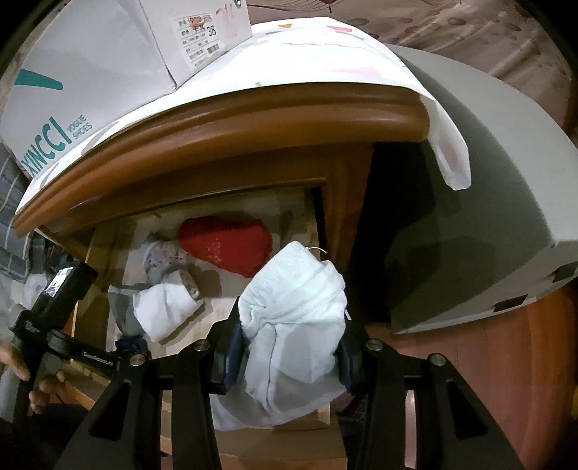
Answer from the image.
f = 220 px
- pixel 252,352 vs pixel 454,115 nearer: pixel 252,352
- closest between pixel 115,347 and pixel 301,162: pixel 301,162
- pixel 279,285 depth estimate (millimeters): 95
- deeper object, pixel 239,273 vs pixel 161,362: pixel 239,273
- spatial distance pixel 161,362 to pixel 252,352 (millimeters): 39
